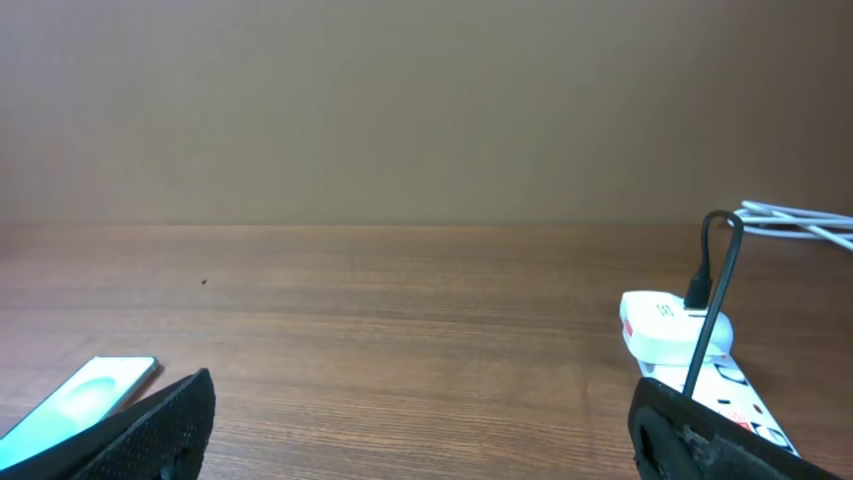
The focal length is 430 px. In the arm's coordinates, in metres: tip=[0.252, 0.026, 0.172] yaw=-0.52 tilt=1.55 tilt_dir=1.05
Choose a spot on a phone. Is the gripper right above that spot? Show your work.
Phone: at (111, 378)
Where the gripper would land: below the image
Offset right in the image ≈ -0.282 m
Offset up in the image ≈ 0.211 m
Image right, in the arm's axes = (cos(yaw), sin(yaw)) = (cos(-0.52), sin(-0.52)) = (0.868, -0.497)
Image up, in the arm's axes = (-sin(yaw), cos(yaw)) = (0.497, 0.868)
Move = offset right × image right + offset up × image up = -0.282 × (0.868, -0.497) + 0.211 × (0.497, 0.868) = (-0.140, 0.323) m
Target = tip + move = (0.252, 0.026) + (-0.140, 0.323) = (0.112, 0.349) m
Length of the move = √((-0.140)² + 0.323²) = 0.352 m
Lined up (within 0.02 m)? 0.352 ≥ 0.02, so no
